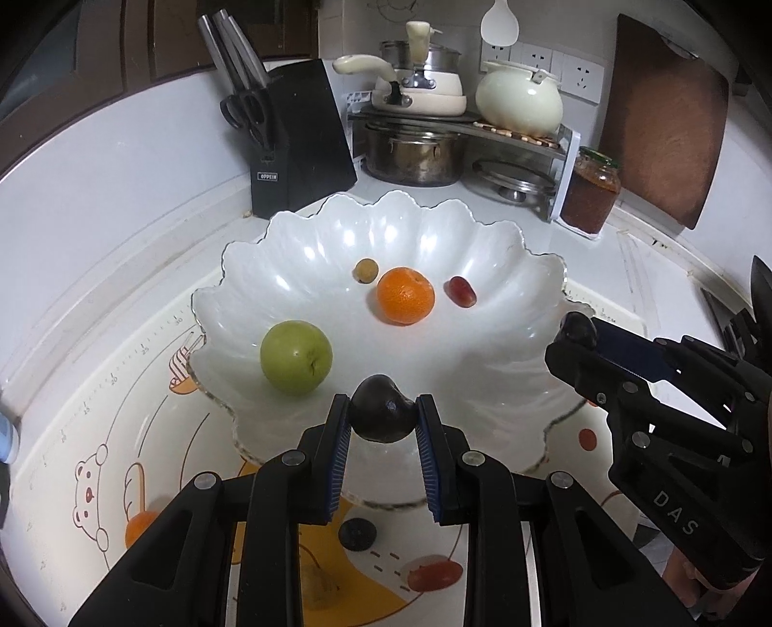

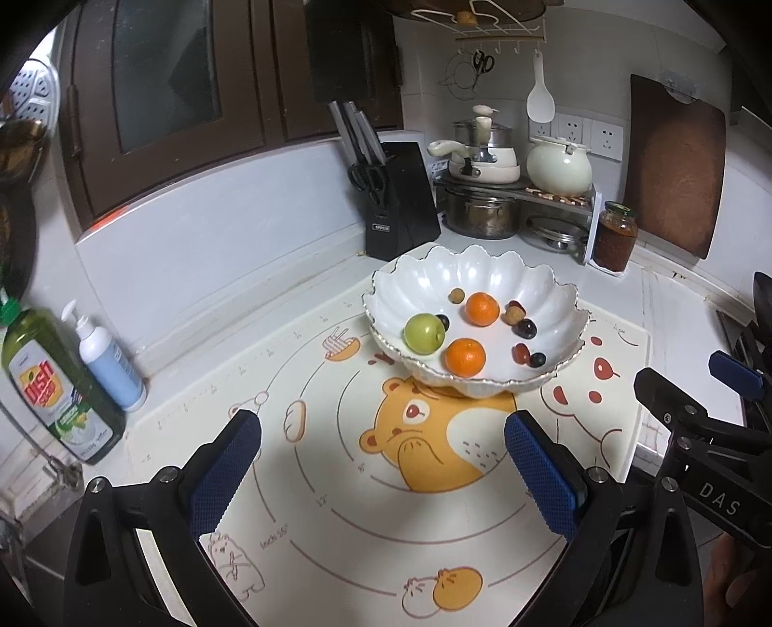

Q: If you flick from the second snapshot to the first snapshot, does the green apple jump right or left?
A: left
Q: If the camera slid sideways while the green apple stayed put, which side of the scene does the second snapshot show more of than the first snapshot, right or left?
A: left
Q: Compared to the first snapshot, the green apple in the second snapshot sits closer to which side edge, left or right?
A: right
